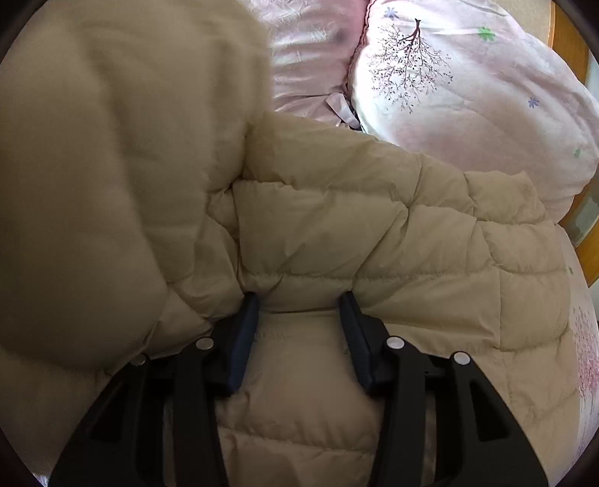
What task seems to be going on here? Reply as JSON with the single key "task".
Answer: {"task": "handling or folding a puffy beige quilted item"}
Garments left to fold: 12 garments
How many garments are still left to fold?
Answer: 12 garments
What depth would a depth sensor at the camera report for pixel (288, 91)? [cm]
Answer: 28.1 cm.
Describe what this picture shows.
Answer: Two black gripper fingers are pressed against a puffy, quilted beige item, with pale pink and floral pillows behind it.
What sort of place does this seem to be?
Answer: On a bed with pillows
